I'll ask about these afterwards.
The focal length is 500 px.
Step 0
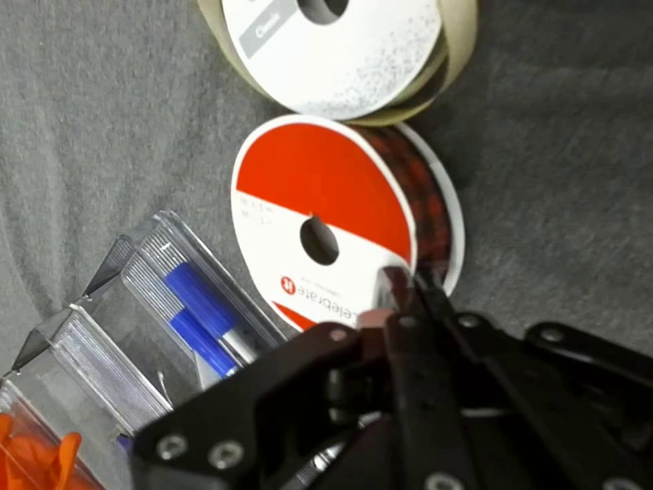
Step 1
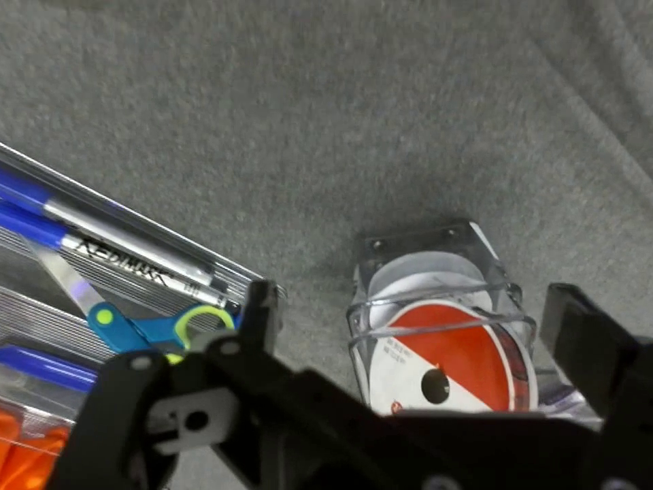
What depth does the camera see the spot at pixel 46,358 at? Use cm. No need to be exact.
Somewhere near 37 cm.
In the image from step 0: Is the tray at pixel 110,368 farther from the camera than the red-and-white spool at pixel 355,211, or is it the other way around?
The tray is the farther one.
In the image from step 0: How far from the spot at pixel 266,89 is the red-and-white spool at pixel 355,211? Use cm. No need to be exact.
approx 6 cm
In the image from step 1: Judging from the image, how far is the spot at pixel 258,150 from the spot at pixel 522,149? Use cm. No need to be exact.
Around 17 cm.
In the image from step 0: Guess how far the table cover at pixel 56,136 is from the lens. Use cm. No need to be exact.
I'd estimate 31 cm.
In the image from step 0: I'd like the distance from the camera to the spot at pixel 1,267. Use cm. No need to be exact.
Looks like 44 cm.
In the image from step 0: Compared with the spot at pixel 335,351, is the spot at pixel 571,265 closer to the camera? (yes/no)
no
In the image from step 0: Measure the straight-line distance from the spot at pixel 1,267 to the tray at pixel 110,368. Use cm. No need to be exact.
roughly 20 cm
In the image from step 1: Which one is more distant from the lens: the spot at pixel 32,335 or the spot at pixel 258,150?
The spot at pixel 32,335 is farther.
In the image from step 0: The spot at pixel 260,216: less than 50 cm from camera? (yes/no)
yes
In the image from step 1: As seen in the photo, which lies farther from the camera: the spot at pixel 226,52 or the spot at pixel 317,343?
The spot at pixel 317,343 lies farther out.
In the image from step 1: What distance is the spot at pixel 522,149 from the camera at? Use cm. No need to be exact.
Estimated at 32 cm.
